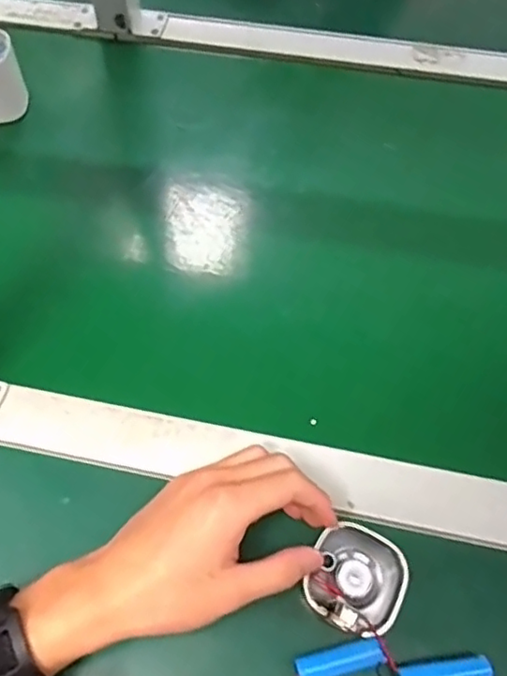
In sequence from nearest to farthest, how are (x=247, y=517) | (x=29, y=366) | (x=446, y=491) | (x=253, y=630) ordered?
(x=247, y=517), (x=253, y=630), (x=446, y=491), (x=29, y=366)

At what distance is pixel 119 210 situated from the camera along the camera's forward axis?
1.745ft

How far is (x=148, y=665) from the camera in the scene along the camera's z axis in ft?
1.15

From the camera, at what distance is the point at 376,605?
362mm

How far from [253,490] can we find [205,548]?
0.126 feet

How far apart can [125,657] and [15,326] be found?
249 mm

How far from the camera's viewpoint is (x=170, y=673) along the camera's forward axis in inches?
13.83

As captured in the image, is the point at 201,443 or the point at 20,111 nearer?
the point at 201,443

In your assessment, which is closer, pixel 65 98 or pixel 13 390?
pixel 13 390

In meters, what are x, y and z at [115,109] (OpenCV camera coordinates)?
(-0.138, -0.230, 0.594)

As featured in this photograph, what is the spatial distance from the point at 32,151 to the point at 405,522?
459 mm

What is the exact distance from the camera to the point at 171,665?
35.3cm

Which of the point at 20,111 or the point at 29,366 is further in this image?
the point at 20,111

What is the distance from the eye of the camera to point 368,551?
1.226 feet

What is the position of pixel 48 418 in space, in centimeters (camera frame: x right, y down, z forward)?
(-13.9, 5.4, 40.9)

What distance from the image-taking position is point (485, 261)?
1.836 feet

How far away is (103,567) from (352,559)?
5.71 inches

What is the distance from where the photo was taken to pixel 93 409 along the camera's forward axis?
0.41 meters

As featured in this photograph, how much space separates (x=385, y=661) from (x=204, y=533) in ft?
0.41

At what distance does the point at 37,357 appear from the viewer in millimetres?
476

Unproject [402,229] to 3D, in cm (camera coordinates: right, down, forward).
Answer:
(14.1, -10.3, 57.8)

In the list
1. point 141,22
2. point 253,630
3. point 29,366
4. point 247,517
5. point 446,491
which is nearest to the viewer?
point 247,517

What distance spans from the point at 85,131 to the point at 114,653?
45.3 centimetres
